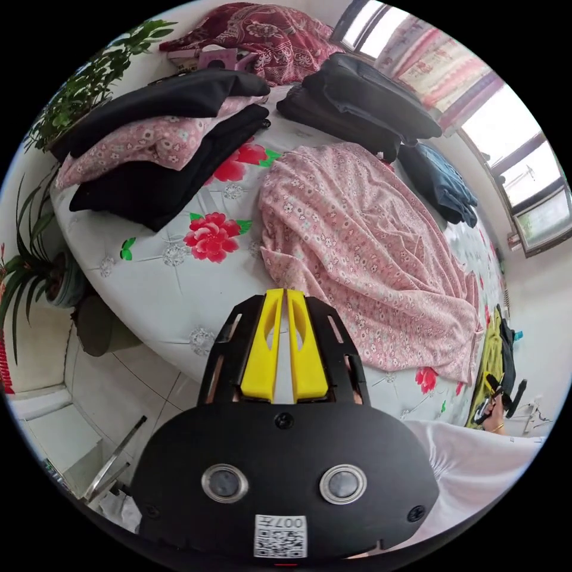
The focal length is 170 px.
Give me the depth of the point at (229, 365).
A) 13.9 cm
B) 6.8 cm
B

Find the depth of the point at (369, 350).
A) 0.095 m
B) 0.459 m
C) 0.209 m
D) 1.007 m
C

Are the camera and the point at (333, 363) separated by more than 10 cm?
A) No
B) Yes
A

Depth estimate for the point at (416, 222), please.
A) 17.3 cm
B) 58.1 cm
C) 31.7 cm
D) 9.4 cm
C

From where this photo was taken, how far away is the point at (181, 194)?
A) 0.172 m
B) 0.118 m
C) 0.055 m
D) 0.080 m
A

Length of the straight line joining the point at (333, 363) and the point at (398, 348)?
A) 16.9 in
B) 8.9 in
B

